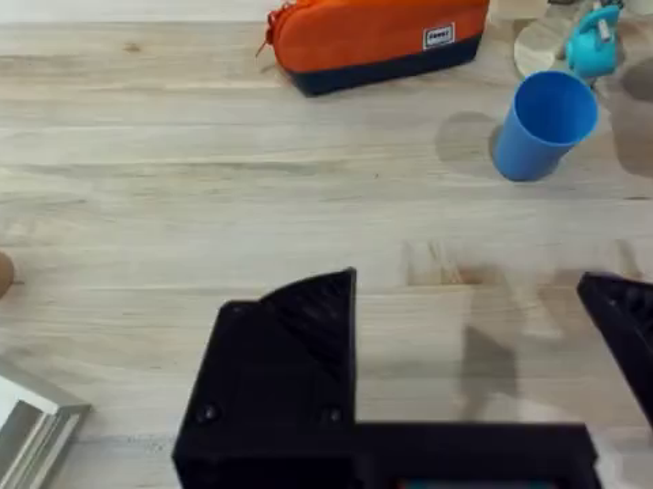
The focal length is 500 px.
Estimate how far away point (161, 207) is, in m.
0.525
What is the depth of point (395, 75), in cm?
55.6
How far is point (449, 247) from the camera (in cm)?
51.1
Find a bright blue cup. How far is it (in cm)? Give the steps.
Pixel: (544, 125)
Endpoints: (495, 167), (581, 81)
Size in pixels = sqrt((581 - 495)**2 + (167 - 81)**2) = 122 px
True size ~ 11.3 cm
Distance = focal length * true size / size in pixels = 500 * 11.3 / 122 = 46.3 cm
